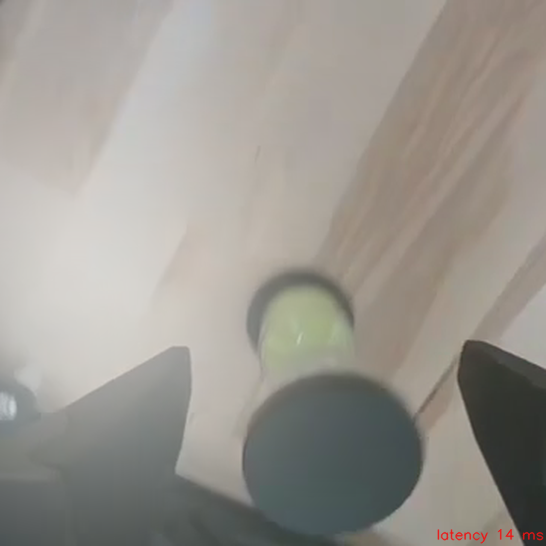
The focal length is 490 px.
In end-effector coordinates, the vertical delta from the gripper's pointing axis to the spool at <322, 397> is 0.5 inches down.
